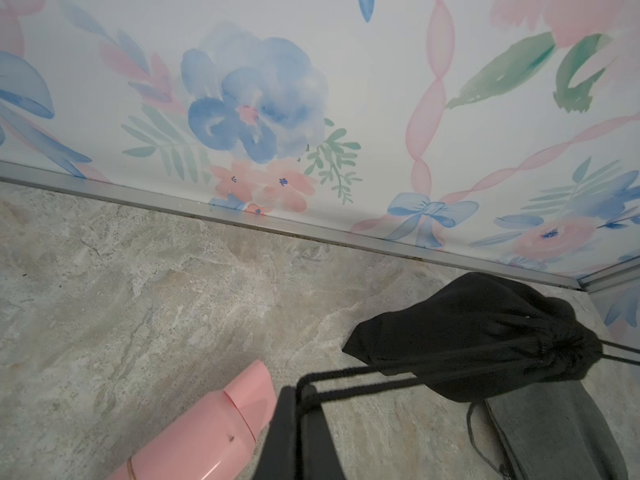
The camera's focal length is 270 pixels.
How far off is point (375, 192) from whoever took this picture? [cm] Its depth is about 40 centimetres.
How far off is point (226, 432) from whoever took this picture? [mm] About 210 millimetres from the camera.
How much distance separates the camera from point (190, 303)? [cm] Point (190, 303) sits about 30 centimetres away.
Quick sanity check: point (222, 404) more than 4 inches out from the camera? Yes
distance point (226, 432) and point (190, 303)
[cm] I'd say 14 centimetres.
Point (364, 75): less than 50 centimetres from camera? Yes
